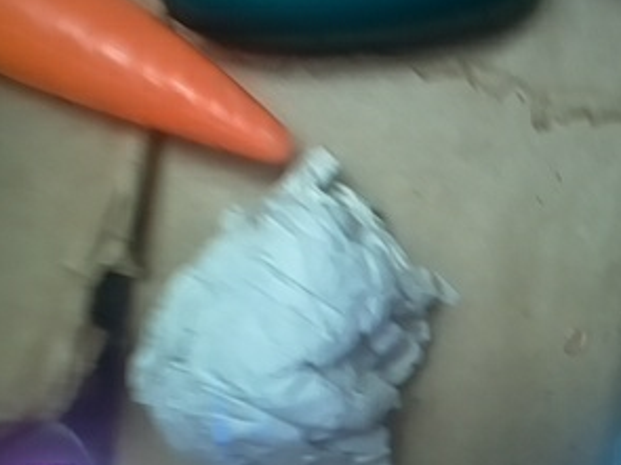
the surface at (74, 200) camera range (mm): 149
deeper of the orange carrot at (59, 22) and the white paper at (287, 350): orange carrot
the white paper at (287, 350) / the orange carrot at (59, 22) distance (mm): 76
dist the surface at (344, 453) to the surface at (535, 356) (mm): 47
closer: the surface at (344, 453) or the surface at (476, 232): surface at (344, 453)
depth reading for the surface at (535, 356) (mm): 135
